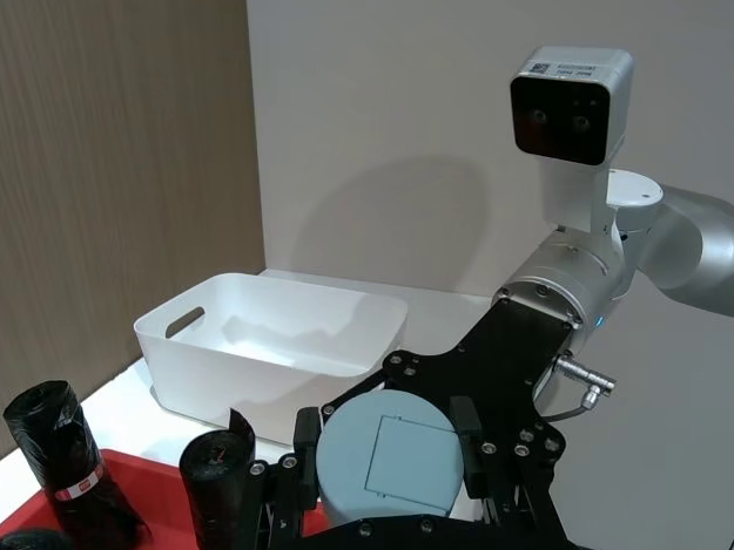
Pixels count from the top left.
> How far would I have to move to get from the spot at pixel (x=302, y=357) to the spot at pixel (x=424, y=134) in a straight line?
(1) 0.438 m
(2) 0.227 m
1
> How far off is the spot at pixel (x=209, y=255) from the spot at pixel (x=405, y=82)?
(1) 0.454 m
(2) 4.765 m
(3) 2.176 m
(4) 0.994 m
1
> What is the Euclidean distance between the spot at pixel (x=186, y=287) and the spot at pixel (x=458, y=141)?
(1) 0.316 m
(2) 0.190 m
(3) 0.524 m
3
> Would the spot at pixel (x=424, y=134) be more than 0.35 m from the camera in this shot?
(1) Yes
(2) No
1
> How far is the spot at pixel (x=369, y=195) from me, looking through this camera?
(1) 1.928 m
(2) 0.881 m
2
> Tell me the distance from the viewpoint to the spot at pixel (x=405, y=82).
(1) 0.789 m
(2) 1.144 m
1
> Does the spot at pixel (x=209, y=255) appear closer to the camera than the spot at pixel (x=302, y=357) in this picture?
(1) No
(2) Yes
1
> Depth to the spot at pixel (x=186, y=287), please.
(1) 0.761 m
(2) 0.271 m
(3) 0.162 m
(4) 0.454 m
1
